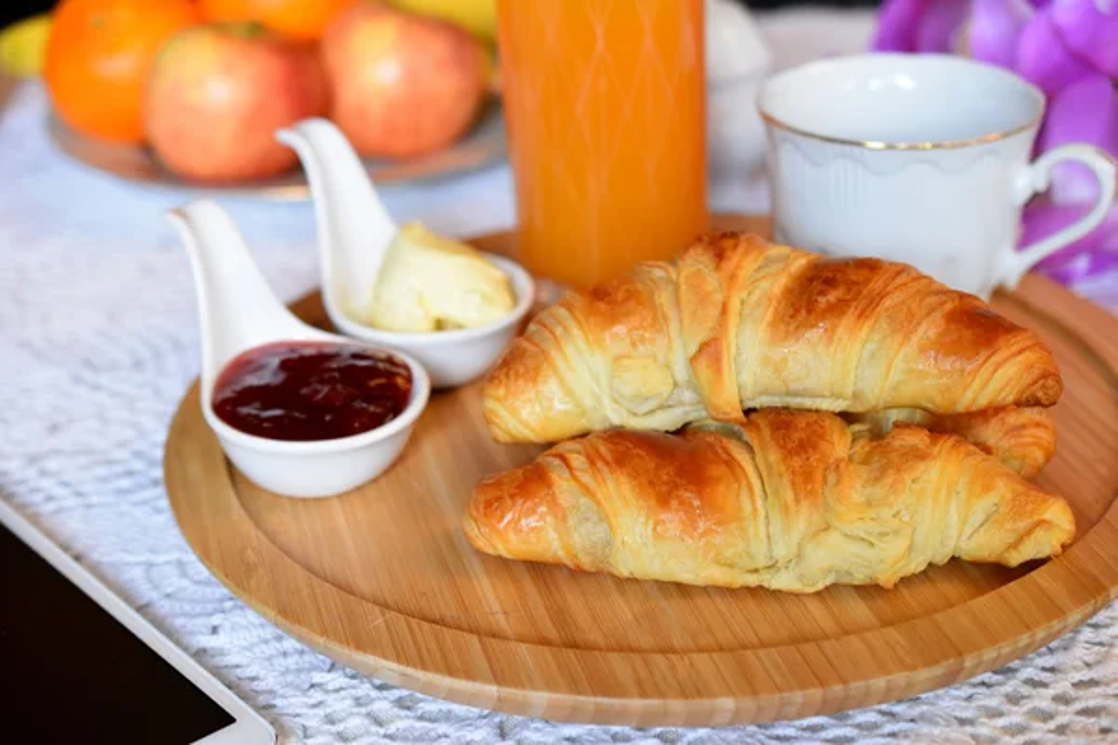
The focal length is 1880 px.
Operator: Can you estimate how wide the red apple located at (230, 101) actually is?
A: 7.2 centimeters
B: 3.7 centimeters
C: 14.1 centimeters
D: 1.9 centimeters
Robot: A
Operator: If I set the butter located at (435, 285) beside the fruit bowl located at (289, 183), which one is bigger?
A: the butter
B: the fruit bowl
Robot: B
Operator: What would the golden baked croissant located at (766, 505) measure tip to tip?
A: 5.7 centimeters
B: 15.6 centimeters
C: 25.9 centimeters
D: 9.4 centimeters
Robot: B
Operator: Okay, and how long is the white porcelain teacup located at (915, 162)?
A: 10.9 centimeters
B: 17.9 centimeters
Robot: A
